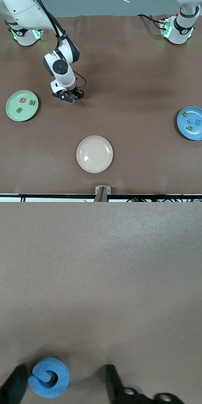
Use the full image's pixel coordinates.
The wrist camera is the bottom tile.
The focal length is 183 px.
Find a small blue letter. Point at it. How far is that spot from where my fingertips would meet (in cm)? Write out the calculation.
Where the fingertips would meet: pixel (65, 372), depth ≈ 16.4 cm
Small blue letter: pixel (49, 377), depth ≈ 14.6 cm
Forward = object depth - fingertip depth = 14.6 - 16.4 = -1.8 cm
Right of the fingertips ≈ -1.2 cm
Down from the fingertips ≈ -0.2 cm
Distance = sqrt(forward^2 + right^2 + down^2) = sqrt((-1.8)^2 + (-1.2)^2 + (-0.2)^2) = 2.2 cm
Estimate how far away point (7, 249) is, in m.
0.140
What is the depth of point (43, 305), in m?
0.146
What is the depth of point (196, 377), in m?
0.153
